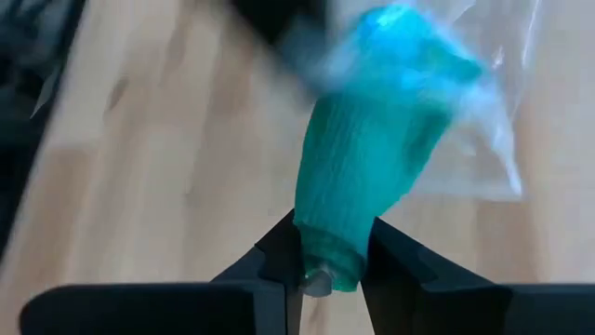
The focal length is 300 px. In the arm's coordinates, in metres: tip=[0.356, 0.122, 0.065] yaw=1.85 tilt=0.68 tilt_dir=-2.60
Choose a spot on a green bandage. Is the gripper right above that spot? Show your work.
Green bandage: at (373, 140)
Where the gripper would land: (331, 219)
Error right in the picture ≈ 0.015 m
Error up in the picture ≈ 0.017 m
Picture right, in the arm's axes = (cos(yaw), sin(yaw)) = (cos(1.85), sin(1.85)) = (-0.276, 0.961)
Picture up, in the arm's axes = (-sin(yaw), cos(yaw)) = (-0.961, -0.276)
Move = error right × picture right + error up × picture up = 0.015 × (-0.276, 0.961) + 0.017 × (-0.961, -0.276) = (-0.020, 0.010) m
Goal = tip + move = (0.356, 0.122) + (-0.020, 0.010) = (0.336, 0.132) m
Distance to move = √((-0.020)² + 0.010²) = 0.022 m
Lined up (within 0.02 m)? 0.022 ≥ 0.02, so no
